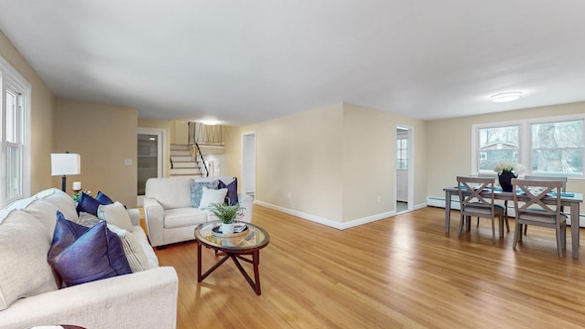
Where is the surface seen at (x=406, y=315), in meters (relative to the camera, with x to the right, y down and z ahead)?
(0.90, 1.21, 2.03)

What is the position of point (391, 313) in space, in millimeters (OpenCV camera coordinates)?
(795, 1207, 2054)

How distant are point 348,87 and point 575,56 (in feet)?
7.42

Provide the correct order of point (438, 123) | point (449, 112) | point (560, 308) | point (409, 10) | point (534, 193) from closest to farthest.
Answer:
point (409, 10)
point (560, 308)
point (534, 193)
point (449, 112)
point (438, 123)

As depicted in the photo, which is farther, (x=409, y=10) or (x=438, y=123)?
(x=438, y=123)

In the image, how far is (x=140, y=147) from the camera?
636 cm

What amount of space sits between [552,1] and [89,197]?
400 cm

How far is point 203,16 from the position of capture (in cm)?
177

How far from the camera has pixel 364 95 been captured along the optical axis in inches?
158

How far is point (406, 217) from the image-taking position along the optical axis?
5.39m

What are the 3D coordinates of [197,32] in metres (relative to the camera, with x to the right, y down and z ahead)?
(-0.78, -1.09, 2.00)

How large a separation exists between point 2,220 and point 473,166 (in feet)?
23.6

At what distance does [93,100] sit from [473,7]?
542 cm

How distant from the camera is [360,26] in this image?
1925 mm

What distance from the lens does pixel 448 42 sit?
86.6 inches

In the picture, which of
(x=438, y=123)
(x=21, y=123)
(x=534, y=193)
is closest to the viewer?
(x=21, y=123)

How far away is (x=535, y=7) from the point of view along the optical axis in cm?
171

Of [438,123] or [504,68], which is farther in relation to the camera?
[438,123]

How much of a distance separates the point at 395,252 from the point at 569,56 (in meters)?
2.77

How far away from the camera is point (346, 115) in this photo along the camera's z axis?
448 cm

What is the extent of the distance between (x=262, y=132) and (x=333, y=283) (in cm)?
469

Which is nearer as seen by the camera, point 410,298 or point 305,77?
point 410,298

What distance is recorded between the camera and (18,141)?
8.66 ft
